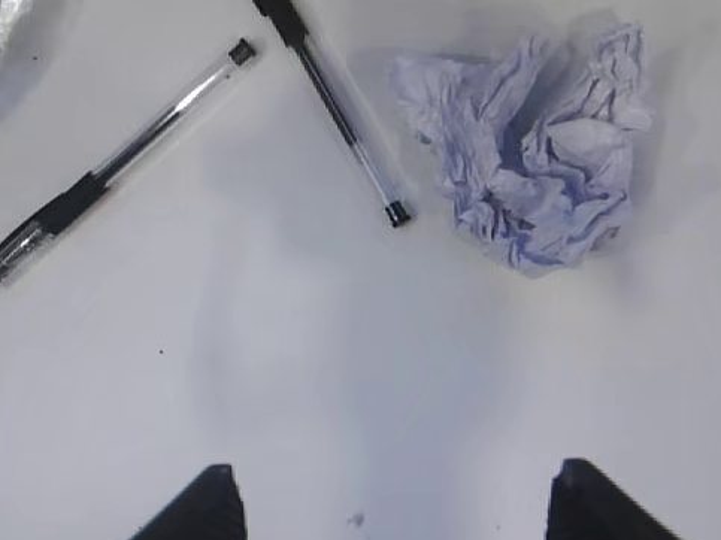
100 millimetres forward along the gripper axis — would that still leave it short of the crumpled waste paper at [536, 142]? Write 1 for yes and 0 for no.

1

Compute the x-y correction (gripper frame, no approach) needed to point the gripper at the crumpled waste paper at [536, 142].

Shift 2.2 inches to the right and 1.1 inches up.

